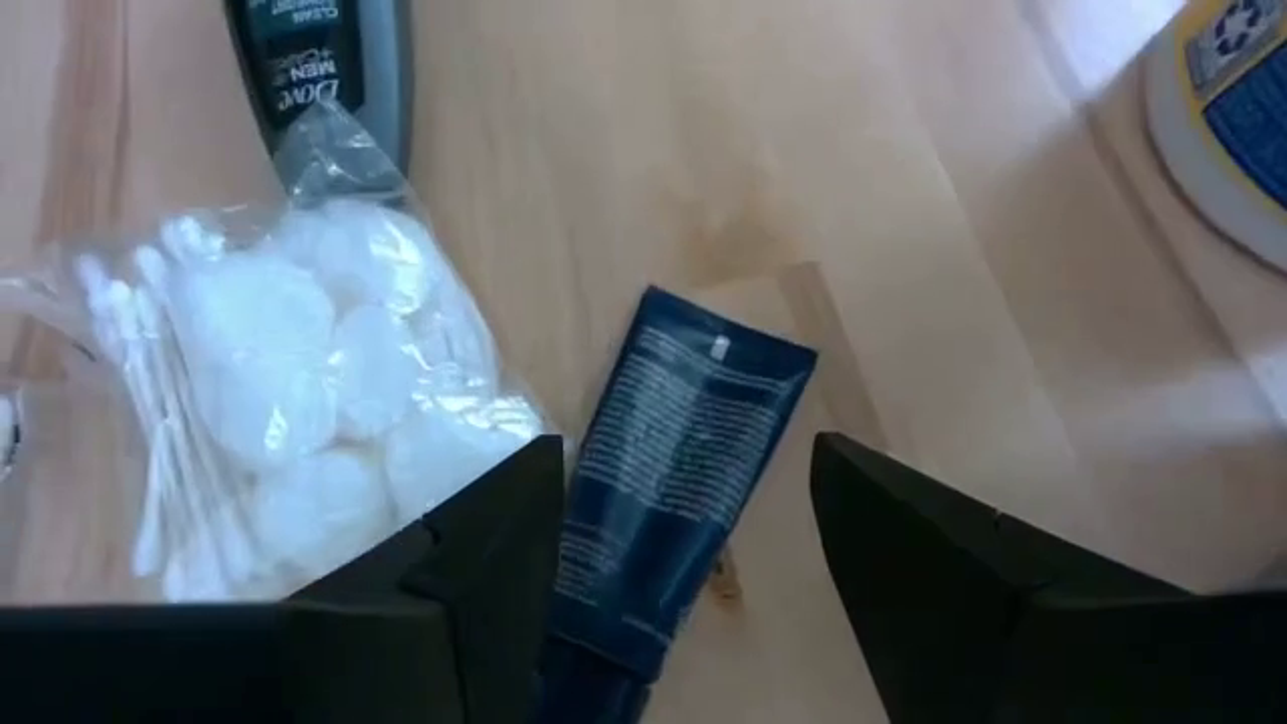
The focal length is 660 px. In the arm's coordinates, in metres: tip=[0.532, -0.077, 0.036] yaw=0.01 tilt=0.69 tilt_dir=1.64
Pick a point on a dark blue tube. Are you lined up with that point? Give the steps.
Dark blue tube: at (676, 473)
Going straight down, the gripper lands at: (697, 492)
Error right in the picture ≈ -0.004 m
Error up in the picture ≈ 0.003 m
Picture right, in the arm's axes = (cos(yaw), sin(yaw)) = (cos(0.01), sin(0.01)) = (1.000, 0.010)
Picture up, in the arm's axes = (-sin(yaw), cos(yaw)) = (-0.010, 1.000)
Move = error right × picture right + error up × picture up = -0.004 × (1.000, 0.010) + 0.003 × (-0.010, 1.000) = (-0.004, 0.003) m
Target = tip + move = (0.532, -0.077) + (-0.004, 0.003) = (0.528, -0.074) m
Distance to move = √((-0.004)² + 0.003²) = 0.005 m
Lined up (within 0.02 m)? 0.005 < 0.02, so yes
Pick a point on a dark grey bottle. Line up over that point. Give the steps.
Dark grey bottle: at (324, 73)
Going straight down, the gripper lands at: (697, 492)
Error right in the picture ≈ -0.084 m
Error up in the picture ≈ 0.093 m
Picture right, in the arm's axes = (cos(yaw), sin(yaw)) = (cos(0.01), sin(0.01)) = (1.000, 0.010)
Picture up, in the arm's axes = (-sin(yaw), cos(yaw)) = (-0.010, 1.000)
Move = error right × picture right + error up × picture up = -0.084 × (1.000, 0.010) + 0.093 × (-0.010, 1.000) = (-0.085, 0.092) m
Target = tip + move = (0.532, -0.077) + (-0.085, 0.092) = (0.447, 0.015) m
Distance to move = √((-0.085)² + 0.092²) = 0.125 m
Lined up before the move (within 0.02 m)? 0.125 ≥ 0.02, so no
